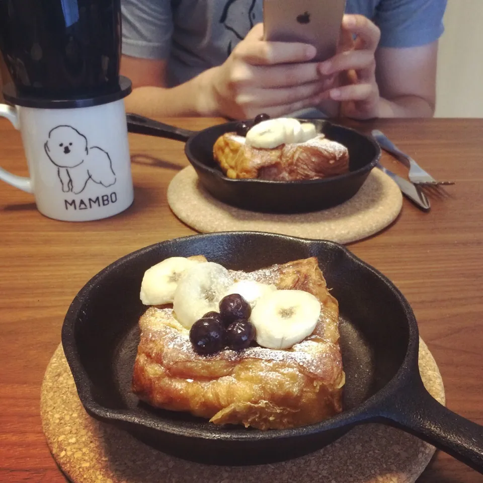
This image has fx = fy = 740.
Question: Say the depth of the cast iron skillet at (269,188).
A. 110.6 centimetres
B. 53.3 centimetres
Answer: B. 53.3 centimetres

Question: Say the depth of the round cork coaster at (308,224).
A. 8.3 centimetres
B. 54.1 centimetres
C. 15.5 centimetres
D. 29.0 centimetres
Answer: B. 54.1 centimetres

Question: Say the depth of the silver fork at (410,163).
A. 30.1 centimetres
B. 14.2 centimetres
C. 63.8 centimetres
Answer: C. 63.8 centimetres

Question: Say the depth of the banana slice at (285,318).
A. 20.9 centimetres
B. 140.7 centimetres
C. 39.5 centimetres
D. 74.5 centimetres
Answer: C. 39.5 centimetres

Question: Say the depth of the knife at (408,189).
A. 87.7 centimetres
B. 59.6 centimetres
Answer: B. 59.6 centimetres

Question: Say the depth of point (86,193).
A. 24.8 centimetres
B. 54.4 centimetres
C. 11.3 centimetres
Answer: B. 54.4 centimetres

